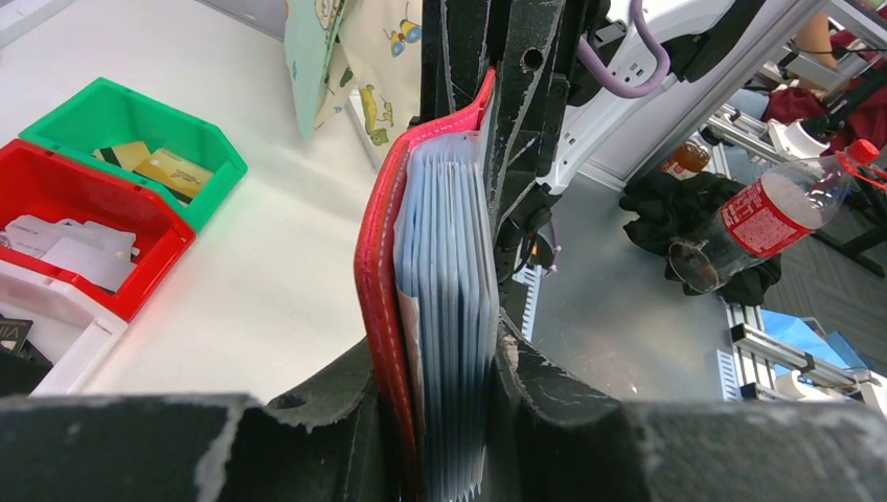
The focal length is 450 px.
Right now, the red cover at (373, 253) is 7.5 centimetres from the gripper tips.
